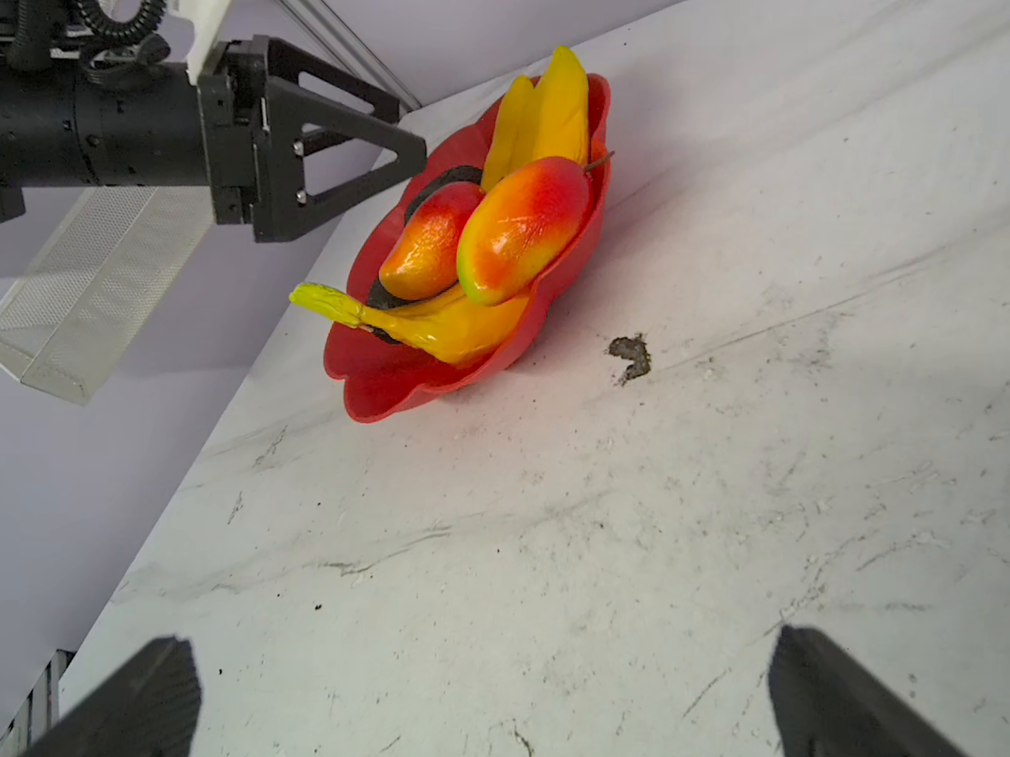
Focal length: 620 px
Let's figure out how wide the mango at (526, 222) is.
4.5 centimeters wide.

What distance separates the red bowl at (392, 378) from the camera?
The depth is 38.1 centimeters.

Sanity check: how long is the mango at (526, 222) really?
Best guess, 8.1 centimeters.

